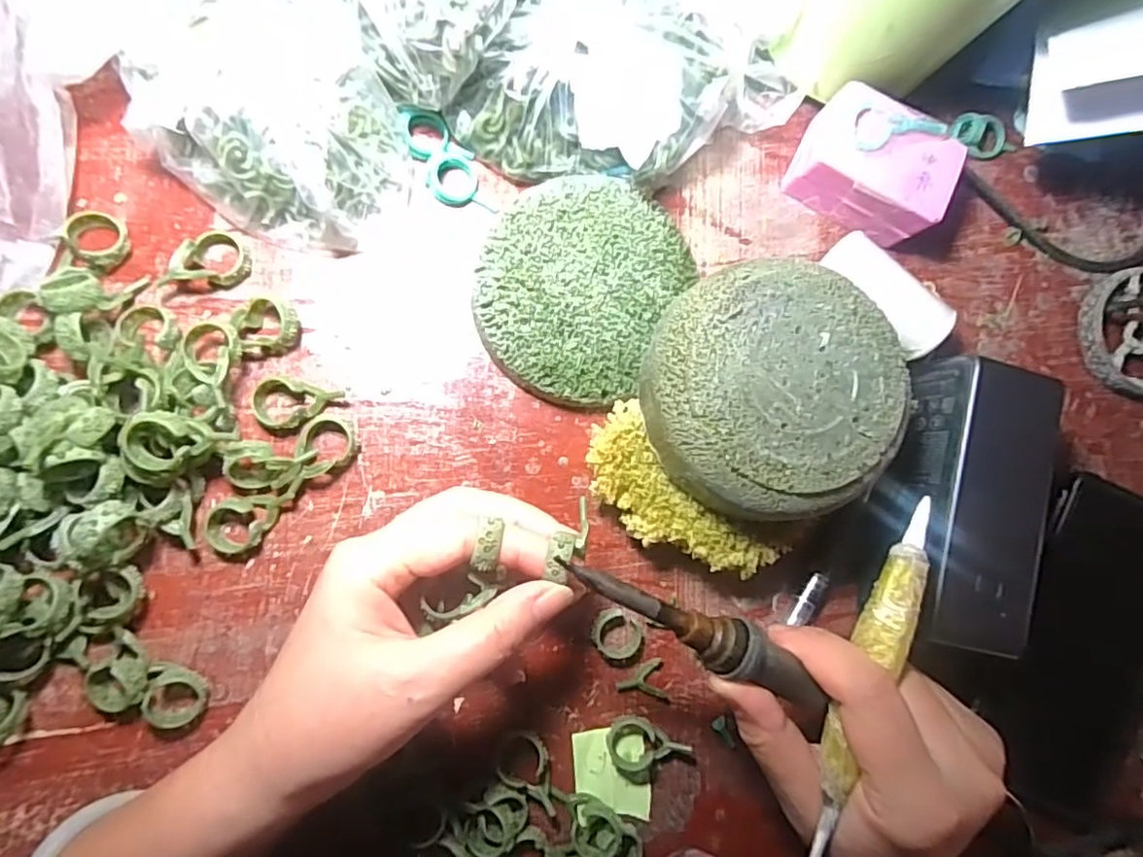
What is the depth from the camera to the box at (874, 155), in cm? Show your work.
Edge pixels: (805, 130), (949, 203)
Physical span across the line of sight ≈ 8.0 cm
Span in pixels = √((949 − 805)² + (203 − 130)²) = 161 px
Focal length ≈ 620 px
Distance = focal length × physical span ÷ span in pixels = 620 × 8.0 ÷ 161 = 30.8 cm
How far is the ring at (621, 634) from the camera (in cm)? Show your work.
Edge pixels: (617, 606), (617, 664)
Physical span across the line of sight ≈ 2.7 cm
Span in pixels = 664 − 606 = 58 px
Distance = focal length × physical span ÷ span in pixels = 620 × 2.7 ÷ 58 = 28.9 cm
